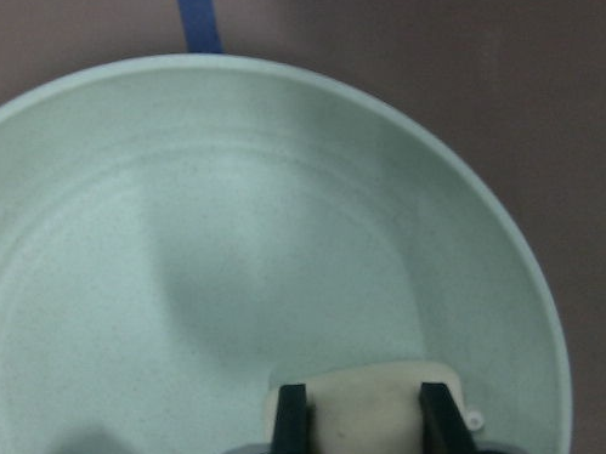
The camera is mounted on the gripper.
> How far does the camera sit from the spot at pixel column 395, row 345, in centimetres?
Depth: 17.3 cm.
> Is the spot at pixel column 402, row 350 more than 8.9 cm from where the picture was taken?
yes
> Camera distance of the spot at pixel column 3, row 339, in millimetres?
173 mm or so.
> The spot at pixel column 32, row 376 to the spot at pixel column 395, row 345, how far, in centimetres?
About 11.2 cm.
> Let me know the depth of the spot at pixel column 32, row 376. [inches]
Maybe 6.9 in.
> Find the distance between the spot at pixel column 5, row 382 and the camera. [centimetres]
I'd estimate 17.5 cm.
